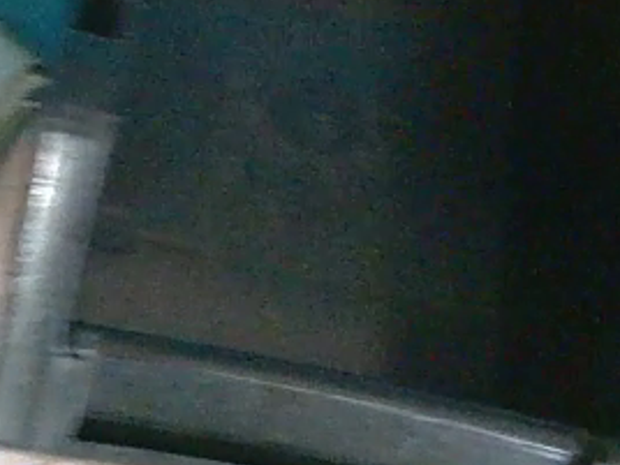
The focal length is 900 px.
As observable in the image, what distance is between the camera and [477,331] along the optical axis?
21.3cm

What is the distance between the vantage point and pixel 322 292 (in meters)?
0.204

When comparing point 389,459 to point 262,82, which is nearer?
point 389,459

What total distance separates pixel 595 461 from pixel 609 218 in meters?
0.049

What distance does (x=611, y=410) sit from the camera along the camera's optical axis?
0.561 feet

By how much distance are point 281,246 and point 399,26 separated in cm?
6.9

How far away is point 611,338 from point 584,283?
0.051 feet

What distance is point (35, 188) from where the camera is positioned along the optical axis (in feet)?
0.397

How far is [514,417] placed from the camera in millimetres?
164

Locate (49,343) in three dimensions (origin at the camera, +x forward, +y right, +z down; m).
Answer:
(0.135, -0.040, 0.017)

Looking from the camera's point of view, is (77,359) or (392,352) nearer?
(77,359)

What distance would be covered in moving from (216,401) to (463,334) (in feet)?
0.261

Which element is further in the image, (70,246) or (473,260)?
(473,260)

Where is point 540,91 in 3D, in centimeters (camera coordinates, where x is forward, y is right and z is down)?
(22.5, 5.5, -3.4)

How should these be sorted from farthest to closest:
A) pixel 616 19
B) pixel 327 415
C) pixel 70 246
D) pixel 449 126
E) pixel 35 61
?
pixel 449 126, pixel 616 19, pixel 35 61, pixel 327 415, pixel 70 246

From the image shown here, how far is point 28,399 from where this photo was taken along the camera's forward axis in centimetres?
14.0

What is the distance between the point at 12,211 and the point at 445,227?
0.100m

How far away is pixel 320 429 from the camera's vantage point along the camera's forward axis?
0.157m

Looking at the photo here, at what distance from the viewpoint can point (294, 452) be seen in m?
0.159

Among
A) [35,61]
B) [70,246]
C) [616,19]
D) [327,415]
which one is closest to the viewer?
[70,246]

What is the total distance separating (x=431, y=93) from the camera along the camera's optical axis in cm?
23.0

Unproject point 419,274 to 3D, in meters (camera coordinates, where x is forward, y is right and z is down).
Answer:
(0.213, 0.025, 0.010)

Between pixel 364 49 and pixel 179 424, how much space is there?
0.114 metres
